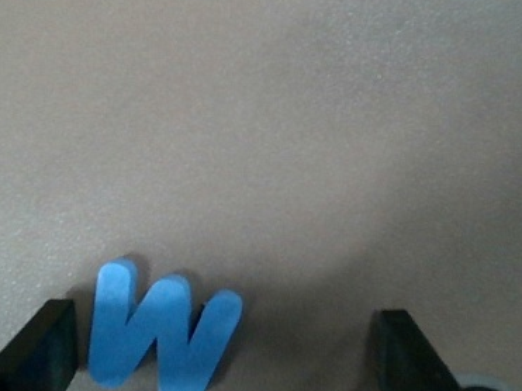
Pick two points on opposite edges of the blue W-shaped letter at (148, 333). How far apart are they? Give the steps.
True size ≈ 3.4 cm
Edge pixels: (94, 317), (222, 356)
Size in pixels = √((222 - 94)² + (356 - 317)²) = 134 px
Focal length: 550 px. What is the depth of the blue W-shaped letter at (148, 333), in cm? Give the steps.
Depth = focal length · true size / size in pixels = 550 · 3.4 / 134 = 14.0 cm
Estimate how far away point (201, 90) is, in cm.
15.1
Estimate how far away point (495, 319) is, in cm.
14.3
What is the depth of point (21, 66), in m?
0.153
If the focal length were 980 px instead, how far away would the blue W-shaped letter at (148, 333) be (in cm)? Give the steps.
Depth = focal length · true size / size in pixels = 980 · 3.4 / 134 = 24.9 cm
